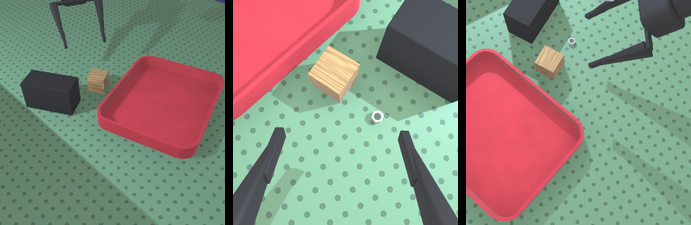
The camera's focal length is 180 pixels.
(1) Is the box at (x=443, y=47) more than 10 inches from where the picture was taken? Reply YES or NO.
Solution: NO
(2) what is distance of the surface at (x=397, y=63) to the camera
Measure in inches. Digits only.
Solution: 8.4
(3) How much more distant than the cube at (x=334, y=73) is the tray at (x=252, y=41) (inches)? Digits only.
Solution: 1.8
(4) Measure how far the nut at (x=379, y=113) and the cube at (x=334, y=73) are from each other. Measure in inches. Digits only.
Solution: 2.8
